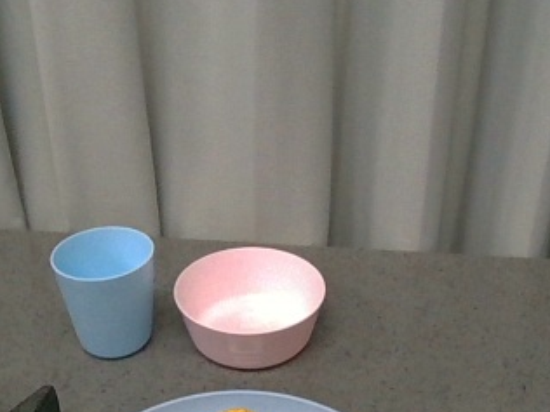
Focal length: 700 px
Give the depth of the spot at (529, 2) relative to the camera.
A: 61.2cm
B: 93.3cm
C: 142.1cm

A

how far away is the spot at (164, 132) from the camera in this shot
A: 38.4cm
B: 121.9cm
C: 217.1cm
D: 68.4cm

D

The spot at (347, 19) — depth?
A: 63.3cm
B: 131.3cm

A

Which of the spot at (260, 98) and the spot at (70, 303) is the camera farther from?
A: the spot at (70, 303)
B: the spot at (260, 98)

B

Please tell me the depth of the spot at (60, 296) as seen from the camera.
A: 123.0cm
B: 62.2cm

B

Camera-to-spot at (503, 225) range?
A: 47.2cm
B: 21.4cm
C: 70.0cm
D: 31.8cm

C

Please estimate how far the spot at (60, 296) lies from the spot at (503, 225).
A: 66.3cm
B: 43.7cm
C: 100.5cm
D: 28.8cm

B

